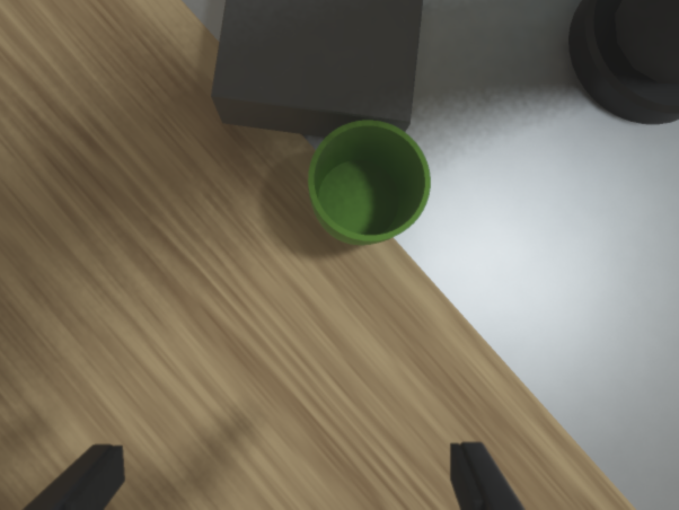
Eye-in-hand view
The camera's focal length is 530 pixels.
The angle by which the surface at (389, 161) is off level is 84 deg.
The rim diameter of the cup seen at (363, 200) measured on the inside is 4.8 cm.
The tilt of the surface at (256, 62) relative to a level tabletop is 0 deg.
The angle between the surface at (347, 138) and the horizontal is 87 deg.
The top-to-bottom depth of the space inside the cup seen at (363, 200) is 4.4 cm.
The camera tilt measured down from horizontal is 83 deg.
